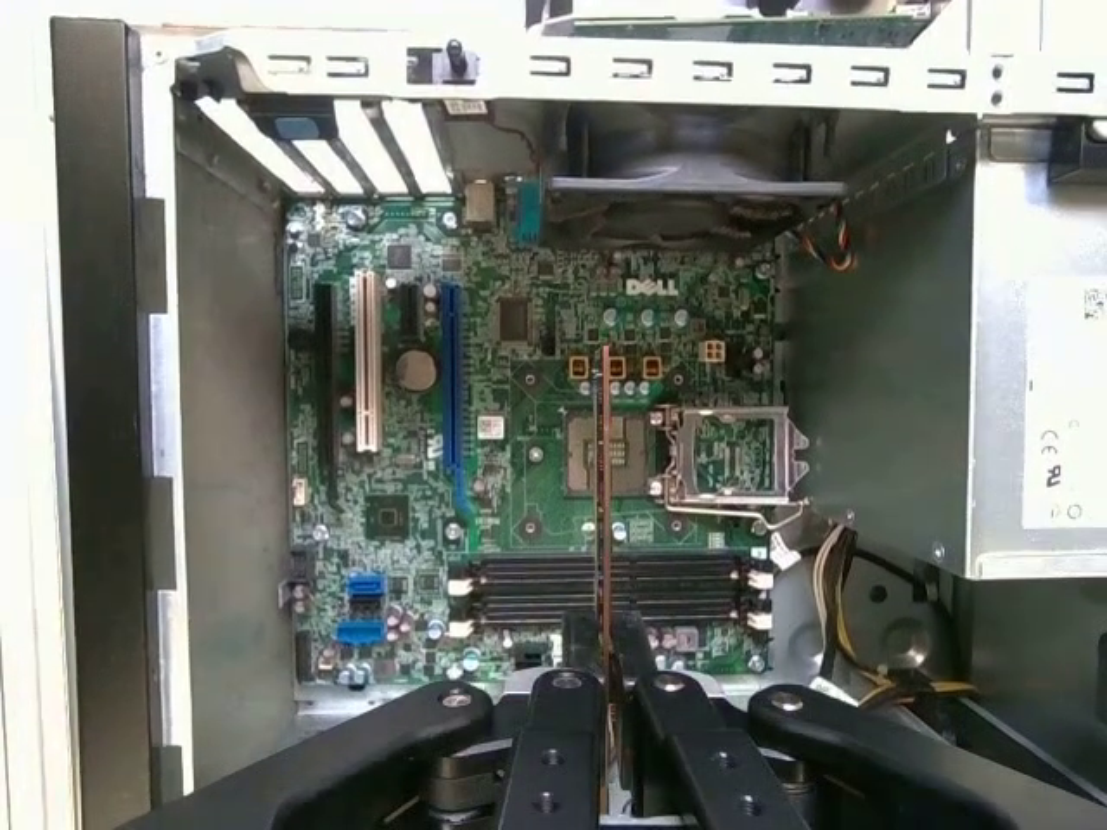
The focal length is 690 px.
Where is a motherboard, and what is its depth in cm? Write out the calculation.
Position in the image: (447, 338)
Endpoints: (289, 440), (784, 440)
Span in the image = 784 - 289 = 495 px
Real span ≈ 24.3 cm
Depth = focal length * real span / span in the image = 690 * 24.3 / 495 = 33.9 cm
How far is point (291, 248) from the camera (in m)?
0.332
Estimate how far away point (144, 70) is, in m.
0.181
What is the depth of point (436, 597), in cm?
34.8
